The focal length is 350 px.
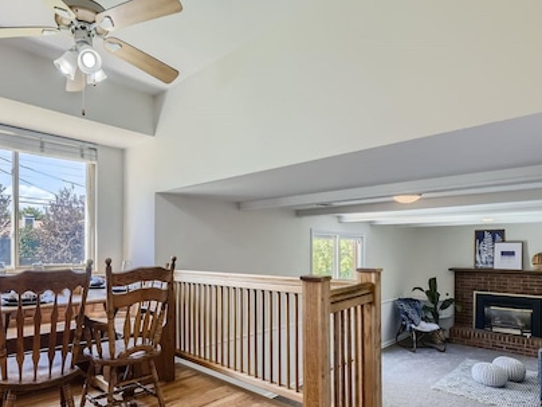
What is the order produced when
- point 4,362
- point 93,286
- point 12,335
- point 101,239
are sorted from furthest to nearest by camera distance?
point 101,239
point 93,286
point 12,335
point 4,362

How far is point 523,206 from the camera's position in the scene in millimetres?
4545

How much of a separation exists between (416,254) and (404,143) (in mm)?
7125

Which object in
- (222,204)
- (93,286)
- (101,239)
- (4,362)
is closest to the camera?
(4,362)

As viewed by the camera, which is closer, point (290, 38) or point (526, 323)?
point (290, 38)

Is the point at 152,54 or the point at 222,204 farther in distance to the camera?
the point at 222,204

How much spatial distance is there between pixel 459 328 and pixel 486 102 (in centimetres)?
789

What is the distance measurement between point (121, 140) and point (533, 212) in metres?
5.44

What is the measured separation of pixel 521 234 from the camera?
813 cm

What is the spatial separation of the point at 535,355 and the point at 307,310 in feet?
26.2

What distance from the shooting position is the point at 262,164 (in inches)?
104

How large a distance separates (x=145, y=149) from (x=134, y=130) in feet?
1.10

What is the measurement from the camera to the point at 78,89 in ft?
7.22

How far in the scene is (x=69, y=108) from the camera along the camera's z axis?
2781 mm

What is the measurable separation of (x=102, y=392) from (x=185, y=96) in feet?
8.74

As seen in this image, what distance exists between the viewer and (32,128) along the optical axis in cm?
304

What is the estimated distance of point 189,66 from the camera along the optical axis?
303 cm

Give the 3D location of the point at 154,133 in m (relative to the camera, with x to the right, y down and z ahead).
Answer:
(-1.21, -0.70, 3.49)

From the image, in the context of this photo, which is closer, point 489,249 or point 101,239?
point 101,239

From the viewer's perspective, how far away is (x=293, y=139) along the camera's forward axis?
2.48m

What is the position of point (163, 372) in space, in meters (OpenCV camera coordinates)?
(-0.96, 1.50, 2.80)

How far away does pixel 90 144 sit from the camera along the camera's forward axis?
11.7ft

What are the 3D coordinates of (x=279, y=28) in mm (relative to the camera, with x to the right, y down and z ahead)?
(17, -1162, 2576)
